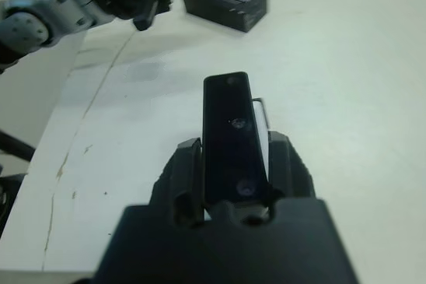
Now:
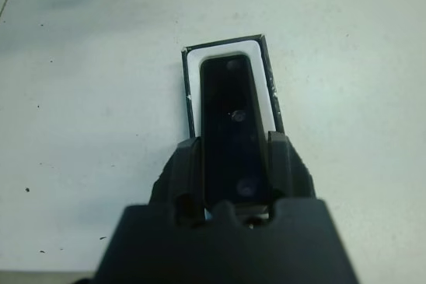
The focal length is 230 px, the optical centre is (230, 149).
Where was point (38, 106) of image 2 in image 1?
[120, 141]
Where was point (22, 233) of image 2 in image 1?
[97, 224]
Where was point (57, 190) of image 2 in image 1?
[126, 195]
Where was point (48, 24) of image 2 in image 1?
[132, 93]
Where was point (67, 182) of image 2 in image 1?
[133, 190]
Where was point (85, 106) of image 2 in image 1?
[151, 141]
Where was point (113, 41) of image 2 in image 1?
[172, 102]
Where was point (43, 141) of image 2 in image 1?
[121, 163]
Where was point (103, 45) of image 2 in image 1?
[166, 105]
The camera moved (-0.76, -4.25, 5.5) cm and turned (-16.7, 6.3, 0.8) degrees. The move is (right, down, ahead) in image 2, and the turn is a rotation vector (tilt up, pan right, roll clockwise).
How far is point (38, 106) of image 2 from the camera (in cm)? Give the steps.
Match in image 1: (120, 141)
Lens distortion: small
Corrected for the turn = (120, 141) rotated by (16.7, -6.3, -0.8) degrees = (79, 70)
Parallax in x = 79 - 38 = 41 px
Pixels from centre = 79 - 230 = -151 px
Depth = (focal length × move right - pixels from centre × move ahead) / parallax = (230 × (-0.76) - (-151) × 5.5) / 41 = (-174.8 - (-830.5)) / 41 = 655.7 / 41 = 16.0 cm
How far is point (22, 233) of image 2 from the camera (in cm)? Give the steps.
Match in image 1: (97, 224)
Lens distortion: small
Corrected for the turn = (97, 224) rotated by (16.7, -6.3, -0.8) degrees = (70, 159)
Parallax in y = 159 - 233 = -74 px
Pixels from centre = 159 - 149 = 10 px
Depth = (focal length × move down - pixels from centre × move ahead) / parallax = (230 × (-4.25) - 10 × 5.5) / (-74) = (-977.5 - 55) / (-74) = -1032.5 / (-74) = 14.0 cm
